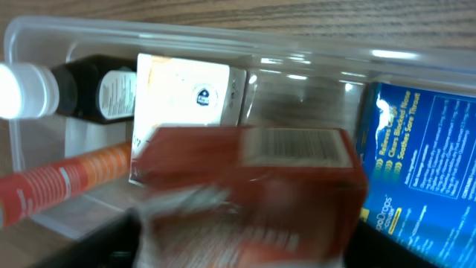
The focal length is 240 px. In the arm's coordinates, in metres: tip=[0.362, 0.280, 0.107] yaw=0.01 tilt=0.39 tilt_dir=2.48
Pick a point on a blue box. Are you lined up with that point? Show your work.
Blue box: pixel (417, 141)
Spot straight below the gripper: (235, 221)
Gap right in the picture ≈ 0.083 m
Gap up in the picture ≈ 0.023 m
Picture right, in the arm's axes = (cos(yaw), sin(yaw)) = (cos(0.01), sin(0.01)) = (1.000, 0.010)
Picture up, in the arm's axes = (-sin(yaw), cos(yaw)) = (-0.010, 1.000)
Move = gap right · picture right + gap up · picture up = 0.083 · (1.000, 0.010) + 0.023 · (-0.010, 1.000) = (0.083, 0.024) m
Target = tip + move = (0.362, 0.280) + (0.083, 0.024) = (0.445, 0.304) m
Distance to move = √(0.083² + 0.024²) = 0.086 m
Lined up (within 0.02 m)? 0.086 ≥ 0.02, so no
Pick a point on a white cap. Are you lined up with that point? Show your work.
White cap: pixel (28, 85)
Spot straight below the gripper: (235, 221)
Gap right in the picture ≈ -0.118 m
Gap up in the picture ≈ 0.052 m
Picture right, in the arm's axes = (cos(yaw), sin(yaw)) = (cos(0.01), sin(0.01)) = (1.000, 0.010)
Picture up, in the arm's axes = (-sin(yaw), cos(yaw)) = (-0.010, 1.000)
Move = gap right · picture right + gap up · picture up = -0.118 · (1.000, 0.010) + 0.052 · (-0.010, 1.000) = (-0.119, 0.051) m
Target = tip + move = (0.362, 0.280) + (-0.119, 0.051) = (0.243, 0.331) m
Distance to move = √((-0.119)² + 0.051²) = 0.129 m
Lined up (within 0.02 m)? 0.129 ≥ 0.02, so no
